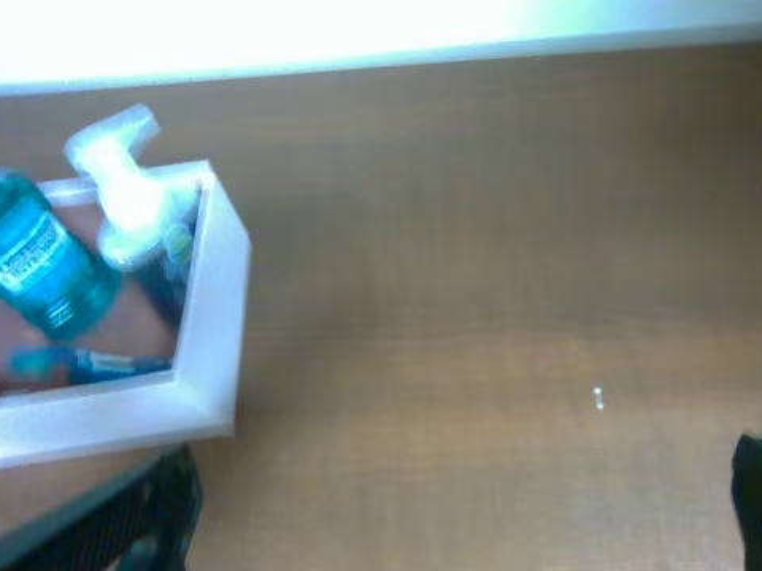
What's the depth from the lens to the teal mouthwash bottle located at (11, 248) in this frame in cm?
36.5 centimetres.
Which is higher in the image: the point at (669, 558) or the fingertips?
The fingertips.
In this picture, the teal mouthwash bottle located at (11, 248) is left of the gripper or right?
Left.
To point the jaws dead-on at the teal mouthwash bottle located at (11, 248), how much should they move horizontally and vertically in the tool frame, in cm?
31.3 centimetres to the left; 5.7 centimetres down.
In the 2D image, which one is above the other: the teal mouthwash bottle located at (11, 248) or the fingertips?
The teal mouthwash bottle located at (11, 248).
